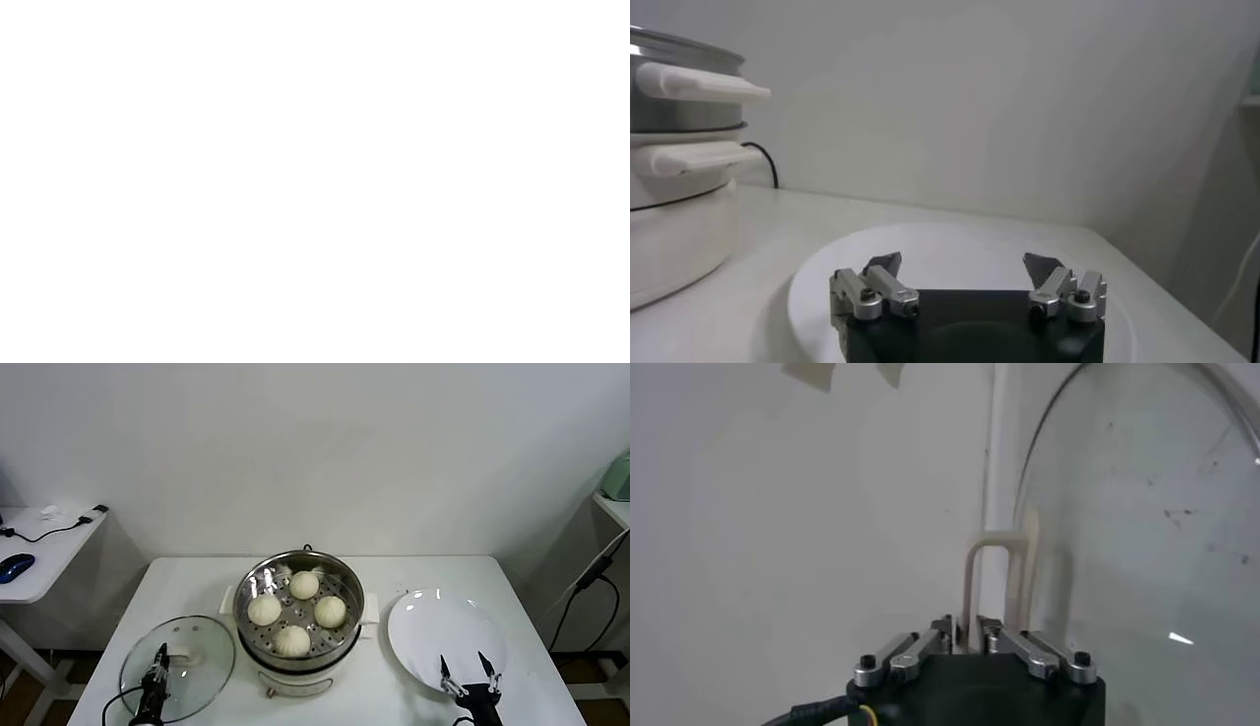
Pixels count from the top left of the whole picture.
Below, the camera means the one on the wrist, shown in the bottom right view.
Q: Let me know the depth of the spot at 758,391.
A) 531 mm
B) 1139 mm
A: A
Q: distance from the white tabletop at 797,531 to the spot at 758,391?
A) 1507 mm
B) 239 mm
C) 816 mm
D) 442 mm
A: B
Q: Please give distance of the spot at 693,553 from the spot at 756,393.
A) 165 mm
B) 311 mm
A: B
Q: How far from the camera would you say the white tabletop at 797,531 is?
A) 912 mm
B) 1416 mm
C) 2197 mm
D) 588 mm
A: D
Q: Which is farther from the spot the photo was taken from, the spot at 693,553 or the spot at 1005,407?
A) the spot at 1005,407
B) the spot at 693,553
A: B
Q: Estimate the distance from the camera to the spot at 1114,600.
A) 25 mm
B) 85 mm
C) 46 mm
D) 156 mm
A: D
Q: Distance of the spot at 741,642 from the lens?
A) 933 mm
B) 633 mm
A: B
